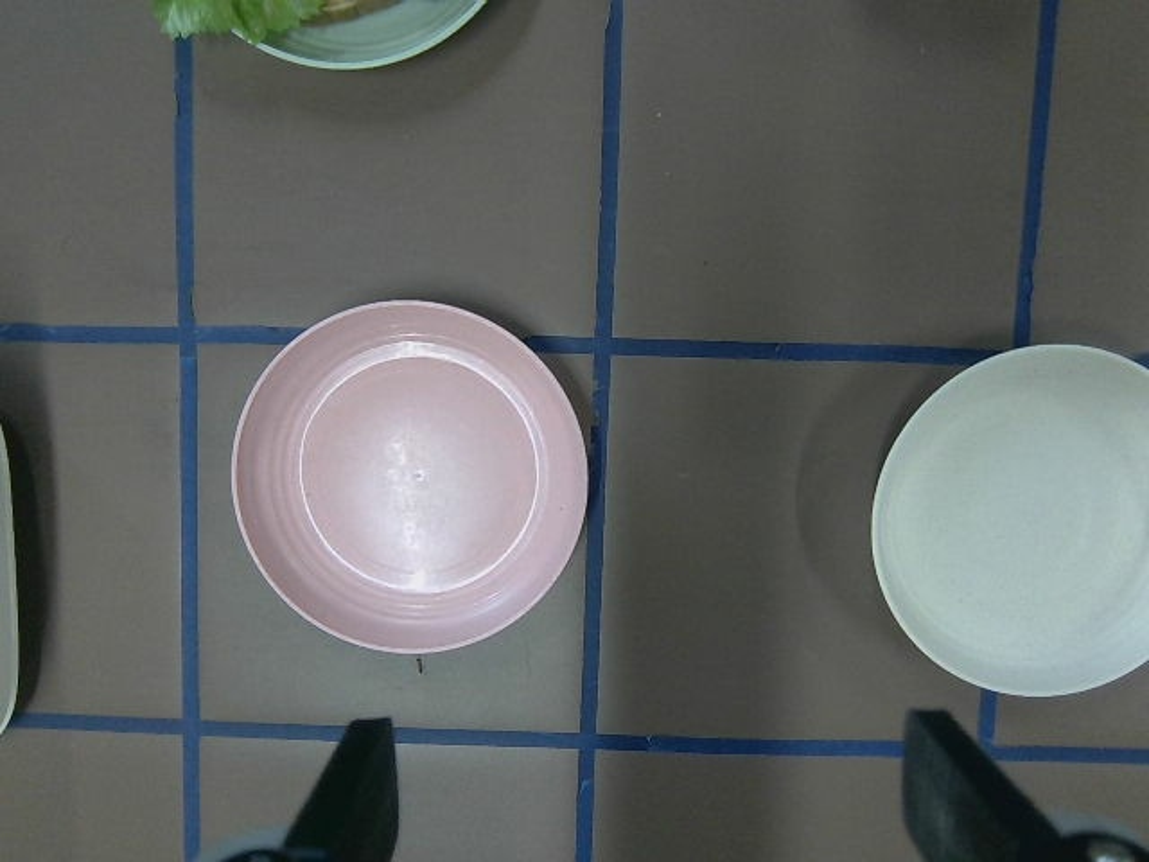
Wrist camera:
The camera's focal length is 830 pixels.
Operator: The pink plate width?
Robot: It measures about 20.5 cm.
